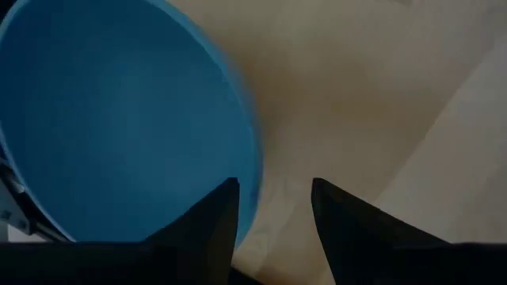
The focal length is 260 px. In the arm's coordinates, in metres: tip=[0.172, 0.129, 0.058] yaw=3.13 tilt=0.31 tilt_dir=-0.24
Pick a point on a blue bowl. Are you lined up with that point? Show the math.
Blue bowl: pixel (119, 119)
Spot straight below the gripper: (301, 147)
Gap right in the picture ≈ -0.116 m
Gap up in the picture ≈ 0.019 m
Picture right, in the arm's axes = (cos(yaw), sin(yaw)) = (cos(3.13), sin(3.13)) = (-1.000, 0.012)
Picture up, in the arm's axes = (-sin(yaw), cos(yaw)) = (-0.012, -1.000)
Move = gap right × picture right + gap up × picture up = -0.116 × (-1.000, 0.012) + 0.019 × (-0.012, -1.000) = (0.116, -0.020) m
Goal = tip + move = (0.172, 0.129) + (0.116, -0.020) = (0.288, 0.109) m
Length of the move = √(0.116² + (-0.020)²) = 0.118 m
Lined up (within 0.02 m)? 0.118 ≥ 0.02, so no
